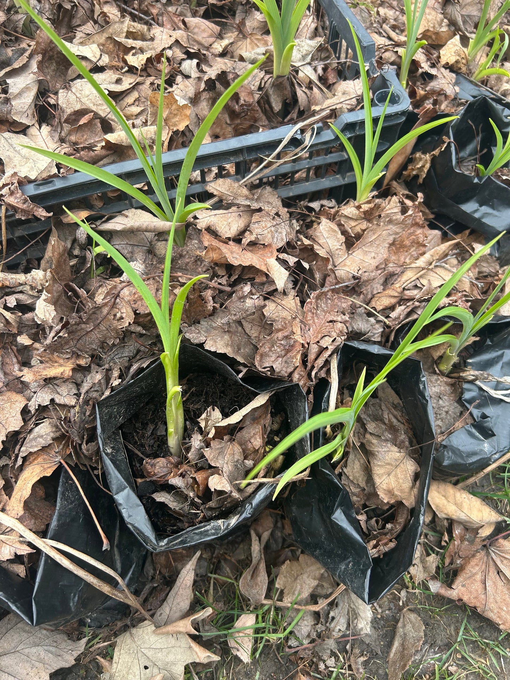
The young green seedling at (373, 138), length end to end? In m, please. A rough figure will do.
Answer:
0.16 metres
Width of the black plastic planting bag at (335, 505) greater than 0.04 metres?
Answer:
yes
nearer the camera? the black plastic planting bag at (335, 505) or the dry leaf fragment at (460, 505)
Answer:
the black plastic planting bag
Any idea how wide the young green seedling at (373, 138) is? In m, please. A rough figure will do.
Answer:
0.11 metres
